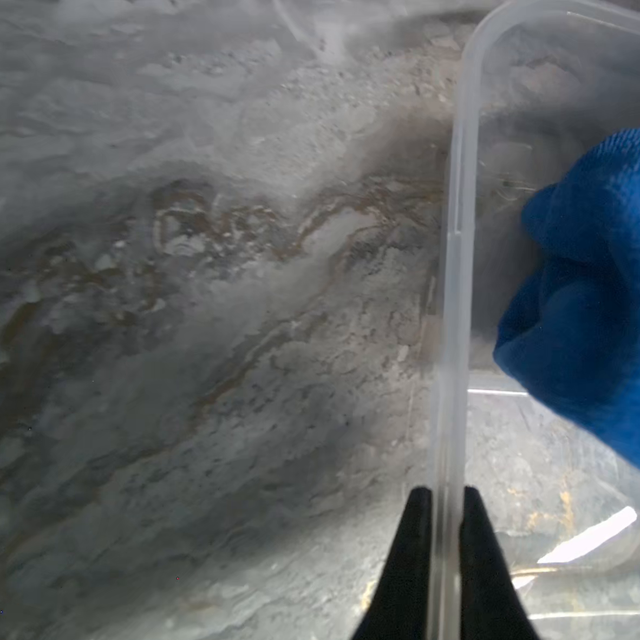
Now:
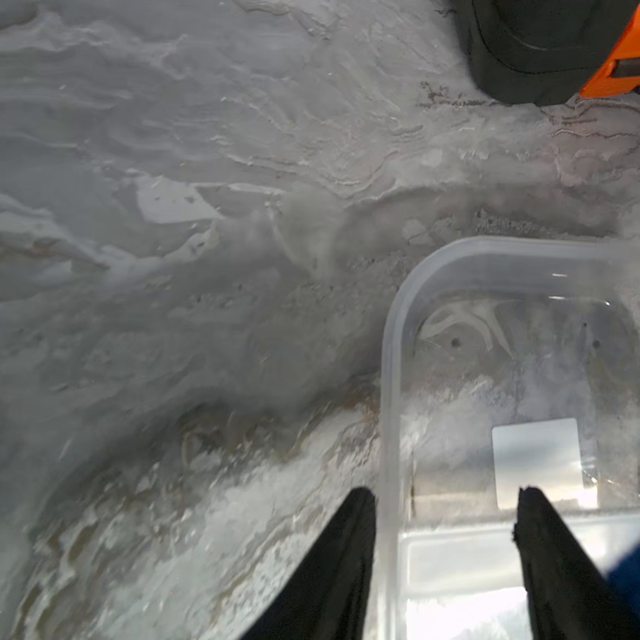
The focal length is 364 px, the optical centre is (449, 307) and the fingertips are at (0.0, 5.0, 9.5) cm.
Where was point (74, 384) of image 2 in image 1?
[11, 132]
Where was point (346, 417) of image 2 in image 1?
[356, 220]
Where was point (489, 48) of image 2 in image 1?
out of view
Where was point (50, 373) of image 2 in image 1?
out of view
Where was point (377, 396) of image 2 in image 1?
[394, 201]
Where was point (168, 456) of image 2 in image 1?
[135, 234]
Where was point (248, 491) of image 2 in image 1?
[237, 288]
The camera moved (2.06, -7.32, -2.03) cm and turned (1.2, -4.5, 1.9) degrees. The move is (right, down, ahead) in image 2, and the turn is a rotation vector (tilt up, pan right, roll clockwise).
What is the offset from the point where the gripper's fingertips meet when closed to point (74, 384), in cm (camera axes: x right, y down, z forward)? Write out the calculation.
Match in image 1: (11, 132)
Lens distortion: small
Corrected for the turn = (11, 132) rotated by (-1.2, 4.5, -1.9) degrees = (74, 168)
Disparity in y = 168 - 384 = -216 px
Pixels from centre = 168 - 307 = -139 px
Depth = (focal length · move down - pixels from centre · move ahead) / disparity = (364 · (-7.32) - (-139) · (-2.03)) / (-216) = (-2664.48 - 282.17) / (-216) = -2946.65 / (-216) = 13.6 cm
Right of the camera = (x - centre x) · depth / focal length = (74 - 449) · 13.6 / 364 = -14.0 cm
Down from the camera = (y - centre y) · depth / focal length = (384 - 307) · 13.6 / 364 = 2.9 cm
Offset = (right, down, depth) - fingertips = (-14.0, 2.9, 13.6) - (0.0, 5.0, 9.5) = (-14.0, -2.1, 4.1) cm
Between the fingers? no
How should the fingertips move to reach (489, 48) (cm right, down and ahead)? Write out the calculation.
Match in image 1: out of view, so can't triangulate
Depth ≈ 15.8 cm
Right of the camera ≈ 1.8 cm
Down from the camera ≈ -10.5 cm
Offset = (right, down, depth) - fingertips = (1.8, -10.5, 15.8) - (0.0, 5.0, 9.5) = (1.8, -15.5, 6.3) cm
Between the fingers? no
